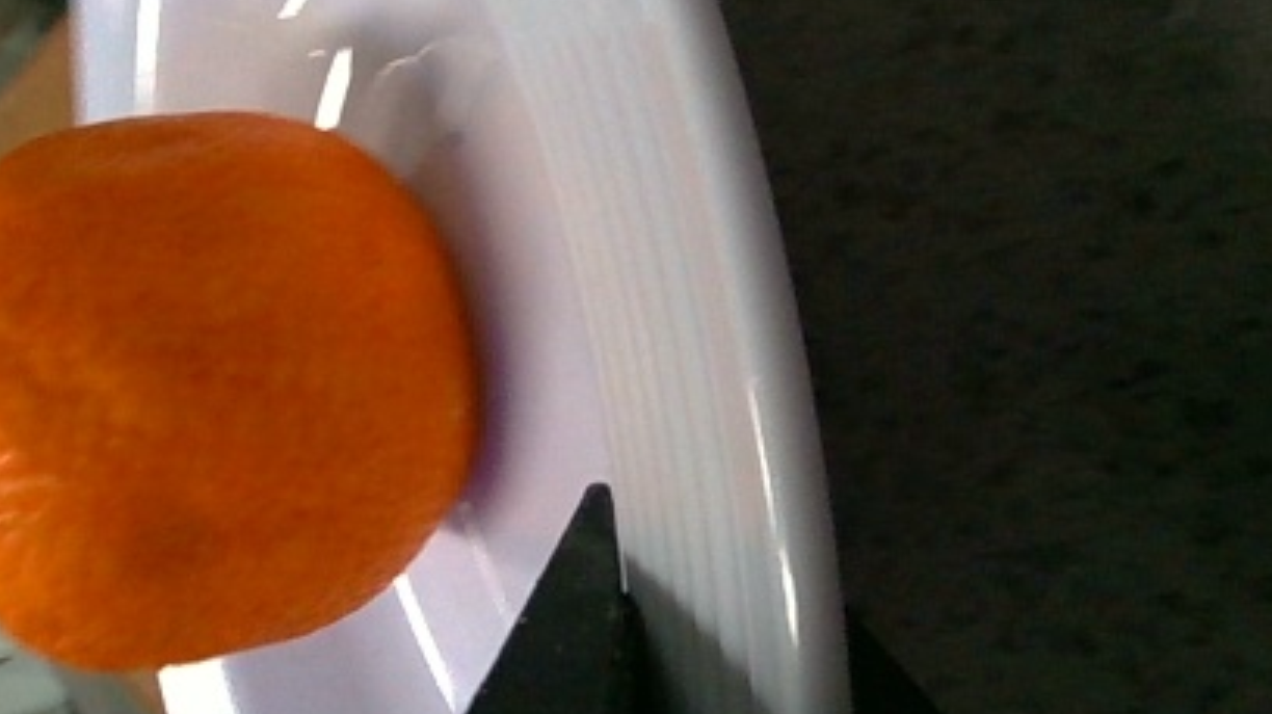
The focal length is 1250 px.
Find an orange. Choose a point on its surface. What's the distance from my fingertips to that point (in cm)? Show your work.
Where the fingertips would meet: pixel (635, 518), depth ≈ 10.0 cm
Orange: pixel (185, 350), depth ≈ 13.3 cm
Forward = object depth − fingertip depth = 13.3 − 10.0 = 3.3 cm
Right of the fingertips ≈ -4.6 cm
Down from the fingertips ≈ -1.1 cm
Straight-line distance = √(forward² + right² + down²) = √(3.3² + (-4.6)² + (-1.1)²) = 5.8 cm
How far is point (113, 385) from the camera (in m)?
0.130
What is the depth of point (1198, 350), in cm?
9.5
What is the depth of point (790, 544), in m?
0.064
